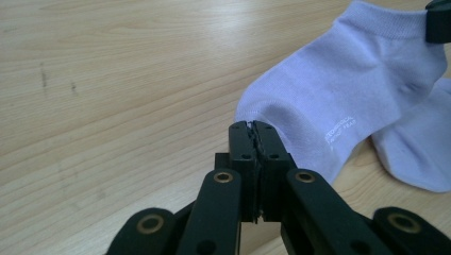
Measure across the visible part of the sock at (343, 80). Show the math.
Actual size ≈ 8.0 cm
Edges: (310, 43), (384, 126)
Size in the image = √((384 − 310)² + (126 − 43)²) = 111 px
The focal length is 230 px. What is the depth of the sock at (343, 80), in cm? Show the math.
Depth = focal length × actual size / size in the image = 230 × 8.0 / 111 = 16.6 cm
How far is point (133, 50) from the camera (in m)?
0.228
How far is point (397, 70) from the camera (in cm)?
15.9
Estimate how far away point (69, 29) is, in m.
0.231
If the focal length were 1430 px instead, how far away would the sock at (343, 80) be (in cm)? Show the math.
Depth = focal length × actual size / size in the image = 1430 × 8.0 / 111 = 103.1 cm
